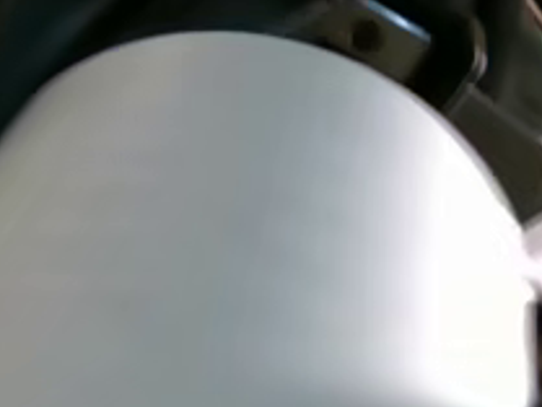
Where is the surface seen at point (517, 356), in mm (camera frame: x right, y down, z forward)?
(24, 15, 87)

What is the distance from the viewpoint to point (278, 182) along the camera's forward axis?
80mm

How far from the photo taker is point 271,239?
0.07m

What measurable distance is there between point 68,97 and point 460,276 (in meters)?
0.05

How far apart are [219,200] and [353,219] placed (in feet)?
0.04

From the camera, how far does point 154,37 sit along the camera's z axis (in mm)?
107

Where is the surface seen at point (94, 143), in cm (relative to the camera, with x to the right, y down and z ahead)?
(-1.8, -0.6, 8.4)

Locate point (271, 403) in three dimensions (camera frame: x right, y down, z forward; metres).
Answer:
(0.000, 0.014, 0.063)

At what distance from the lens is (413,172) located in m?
0.09

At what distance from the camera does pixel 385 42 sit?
0.14m

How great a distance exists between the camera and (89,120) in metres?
0.09

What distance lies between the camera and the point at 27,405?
0.06m

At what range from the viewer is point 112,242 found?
0.07 meters

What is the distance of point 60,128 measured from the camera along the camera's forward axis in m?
0.09
